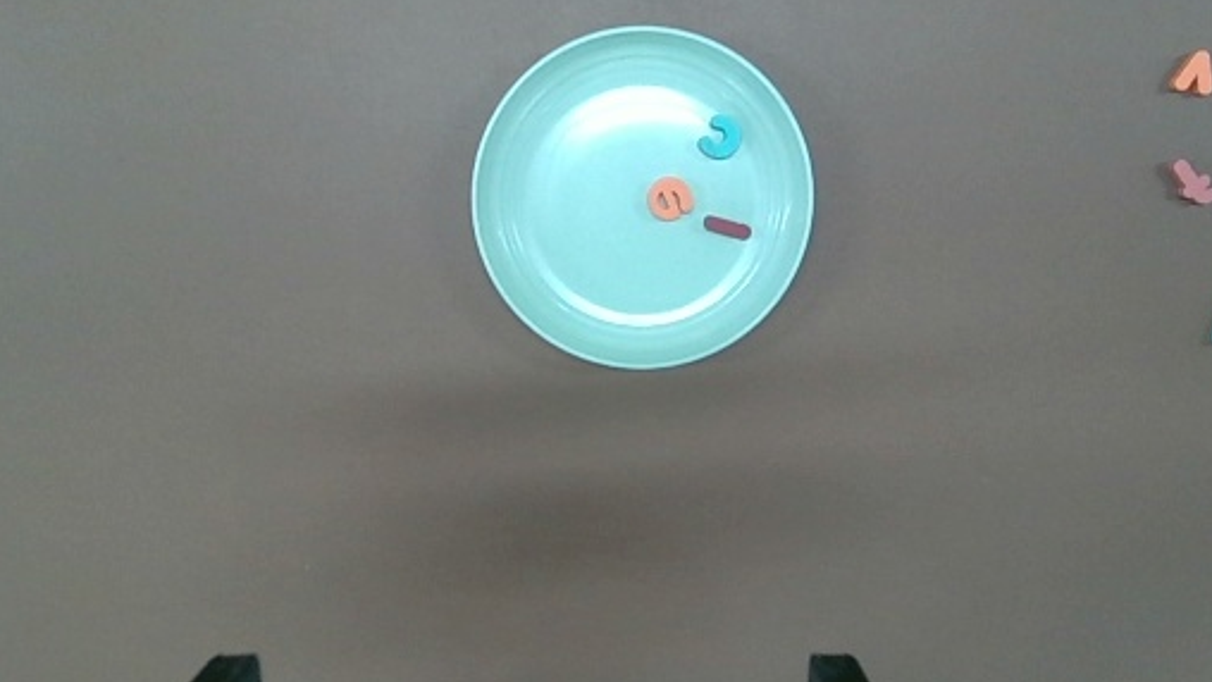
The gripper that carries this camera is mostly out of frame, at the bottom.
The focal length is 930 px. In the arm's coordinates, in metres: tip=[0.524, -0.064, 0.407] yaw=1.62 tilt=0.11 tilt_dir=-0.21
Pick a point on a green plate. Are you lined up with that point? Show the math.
Green plate: at (628, 289)
Going straight down, the gripper lands at: (599, 295)
Error right in the image ≈ 0.018 m
Error up in the image ≈ 0.003 m
Image right, in the arm's axes = (cos(yaw), sin(yaw)) = (cos(1.62), sin(1.62)) = (-0.049, 0.999)
Image up, in the arm's axes = (-sin(yaw), cos(yaw)) = (-0.999, -0.049)
Move = error right × image right + error up × image up = 0.018 × (-0.049, 0.999) + 0.003 × (-0.999, -0.049) = (-0.004, 0.018) m
Goal = tip + move = (0.524, -0.064) + (-0.004, 0.018) = (0.520, -0.046) m
Distance to move = √((-0.004)² + 0.018²) = 0.018 m
Lined up (within 0.02 m)? 0.018 < 0.02, so yes
